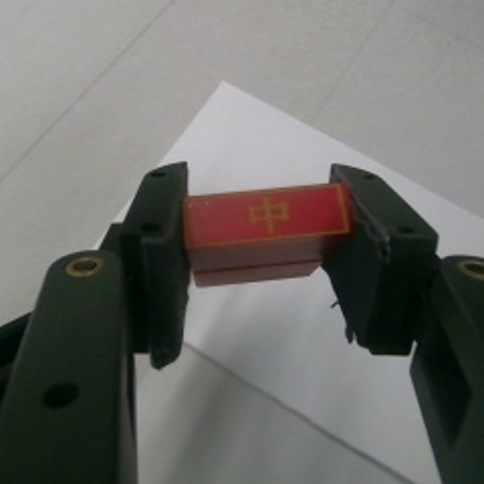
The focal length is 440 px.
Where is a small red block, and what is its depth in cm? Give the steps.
Location: (267, 230)
Edge pixels: (186, 242), (351, 226)
Apparent span = √((351 - 186)² + (242 - 226)²) = 166 px
Physical span ≈ 3.5 cm
Depth = focal length · physical span / apparent span = 440 · 3.5 / 166 = 9.3 cm
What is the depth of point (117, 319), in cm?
6.4
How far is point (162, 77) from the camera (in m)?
0.200
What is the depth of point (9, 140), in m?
0.182
